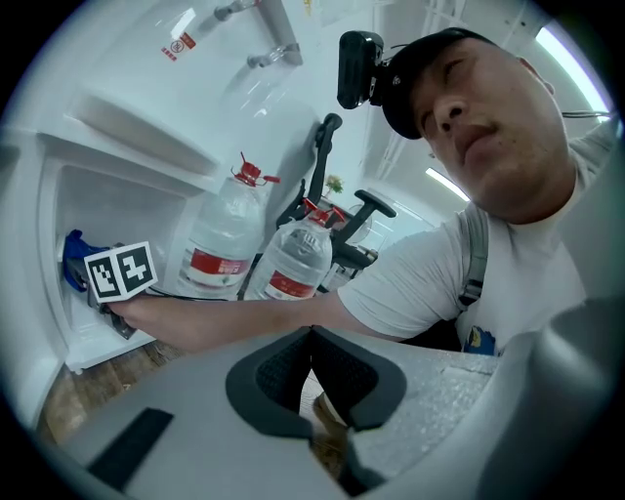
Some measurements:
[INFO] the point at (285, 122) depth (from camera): 0.62 meters
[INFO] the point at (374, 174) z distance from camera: 4.04 meters
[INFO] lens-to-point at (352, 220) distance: 0.73 meters
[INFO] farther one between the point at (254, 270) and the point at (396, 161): the point at (396, 161)
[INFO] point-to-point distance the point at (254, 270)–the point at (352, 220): 0.52 meters
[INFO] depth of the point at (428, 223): 3.73 meters
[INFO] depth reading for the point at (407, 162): 3.31 meters
